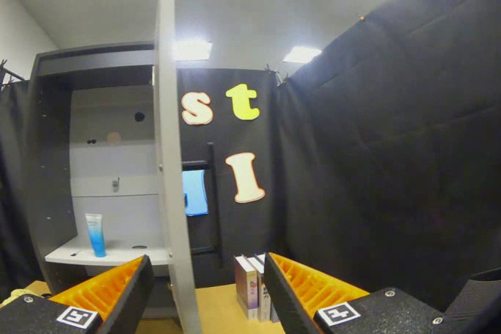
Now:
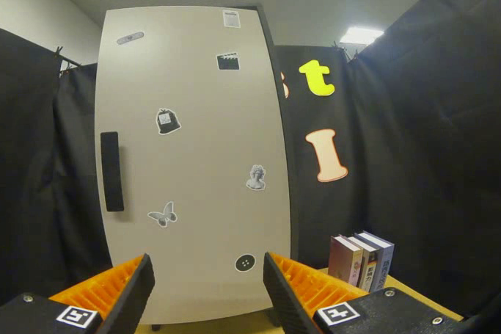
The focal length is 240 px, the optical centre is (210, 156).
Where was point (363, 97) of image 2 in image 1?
[287, 122]
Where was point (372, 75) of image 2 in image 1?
[297, 99]
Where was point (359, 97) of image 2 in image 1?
[284, 121]
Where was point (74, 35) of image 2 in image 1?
[22, 48]
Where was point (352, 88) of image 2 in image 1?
[278, 112]
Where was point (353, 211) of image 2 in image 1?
[270, 231]
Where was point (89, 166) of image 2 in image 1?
[20, 180]
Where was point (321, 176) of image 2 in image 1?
[238, 197]
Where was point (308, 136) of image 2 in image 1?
[228, 159]
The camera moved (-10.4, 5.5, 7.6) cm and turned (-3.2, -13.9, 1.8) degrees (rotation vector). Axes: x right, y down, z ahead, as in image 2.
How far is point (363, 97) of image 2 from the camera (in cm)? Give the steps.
Same point in image 1: (287, 122)
Lens distortion: too large to triangulate
Depth by eye ≈ 108.9 cm
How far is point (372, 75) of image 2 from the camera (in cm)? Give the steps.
Same point in image 1: (297, 99)
Lens distortion: too large to triangulate
Depth by eye ≈ 98.7 cm
